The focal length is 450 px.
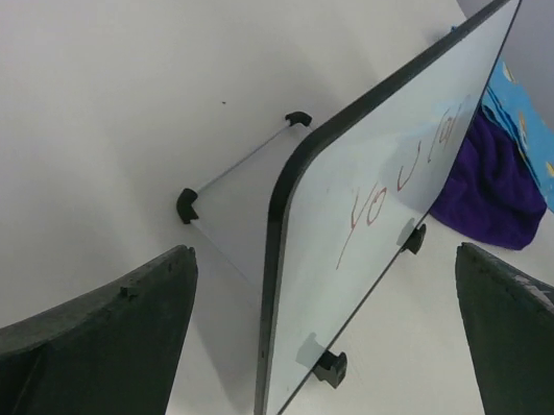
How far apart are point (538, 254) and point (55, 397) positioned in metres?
0.618

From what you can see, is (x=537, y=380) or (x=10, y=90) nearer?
(x=537, y=380)

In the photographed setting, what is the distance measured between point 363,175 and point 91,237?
18.0cm

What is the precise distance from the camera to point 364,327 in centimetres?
36.9

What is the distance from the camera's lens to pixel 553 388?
7.9 cm

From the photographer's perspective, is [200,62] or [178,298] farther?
[200,62]

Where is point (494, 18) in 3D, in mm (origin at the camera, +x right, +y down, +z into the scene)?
(132, -115, 257)

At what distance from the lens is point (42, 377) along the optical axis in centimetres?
7.4

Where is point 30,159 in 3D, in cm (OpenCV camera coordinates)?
(-14.5, -2.9, 28.6)

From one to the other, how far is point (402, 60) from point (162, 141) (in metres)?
0.351

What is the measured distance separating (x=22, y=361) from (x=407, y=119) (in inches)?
7.15

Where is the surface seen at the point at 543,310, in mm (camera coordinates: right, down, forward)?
(52, 20, 83)

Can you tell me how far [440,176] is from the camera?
14.68 inches

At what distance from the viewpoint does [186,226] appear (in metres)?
0.322

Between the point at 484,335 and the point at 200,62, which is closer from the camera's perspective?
the point at 484,335

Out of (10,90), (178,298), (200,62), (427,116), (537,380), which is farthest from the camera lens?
(200,62)

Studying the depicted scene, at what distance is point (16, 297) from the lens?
257 mm

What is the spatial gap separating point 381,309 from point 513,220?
0.825ft

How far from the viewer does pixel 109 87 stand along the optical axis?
329 mm

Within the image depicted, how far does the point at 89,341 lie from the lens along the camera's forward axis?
8.7 cm

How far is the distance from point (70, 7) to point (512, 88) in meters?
0.583

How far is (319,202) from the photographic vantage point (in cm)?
16.1

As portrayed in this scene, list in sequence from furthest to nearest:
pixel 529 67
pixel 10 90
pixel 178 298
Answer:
pixel 529 67 → pixel 10 90 → pixel 178 298
